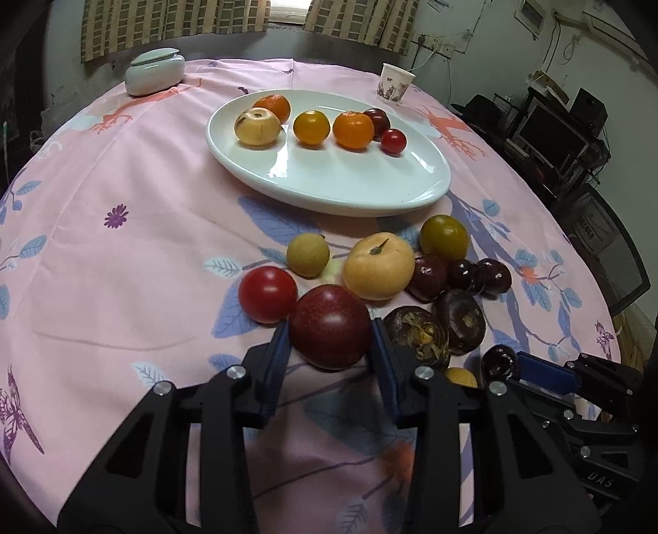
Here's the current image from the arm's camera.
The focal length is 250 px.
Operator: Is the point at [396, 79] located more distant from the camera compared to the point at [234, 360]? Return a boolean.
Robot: true
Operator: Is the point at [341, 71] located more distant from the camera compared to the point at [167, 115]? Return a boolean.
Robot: true
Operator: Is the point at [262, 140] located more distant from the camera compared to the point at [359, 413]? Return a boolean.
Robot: true
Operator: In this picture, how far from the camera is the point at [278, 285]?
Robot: 12.2 cm, roughly.
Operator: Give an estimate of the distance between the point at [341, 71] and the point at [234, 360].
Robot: Just about 71.9 cm.
